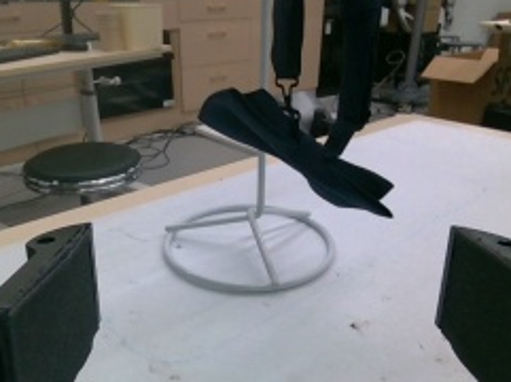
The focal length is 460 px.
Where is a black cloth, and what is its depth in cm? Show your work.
Pixel: (247, 117)
Edges: (213, 93), (379, 199)
Size in the image = sqrt((379 - 213)^2 + (199 - 93)^2) = 197 px
Real size: about 10.9 cm
Distance from the camera = focal length * real size / size in the image = 460 * 10.9 / 197 = 25.5 cm
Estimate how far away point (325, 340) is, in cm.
27.3
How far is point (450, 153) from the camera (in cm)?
57.3
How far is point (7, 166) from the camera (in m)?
2.44
